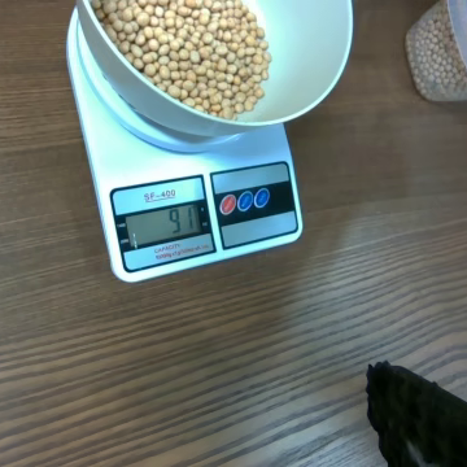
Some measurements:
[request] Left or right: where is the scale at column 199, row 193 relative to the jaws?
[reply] Right.
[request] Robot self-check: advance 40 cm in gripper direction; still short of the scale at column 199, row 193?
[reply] No.
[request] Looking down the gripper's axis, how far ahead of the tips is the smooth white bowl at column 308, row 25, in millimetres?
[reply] 240 mm.
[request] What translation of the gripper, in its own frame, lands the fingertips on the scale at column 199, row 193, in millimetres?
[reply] 10 mm right, 32 mm down, 205 mm forward.
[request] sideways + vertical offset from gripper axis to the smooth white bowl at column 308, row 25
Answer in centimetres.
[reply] 8.2 cm right, 7.5 cm up.
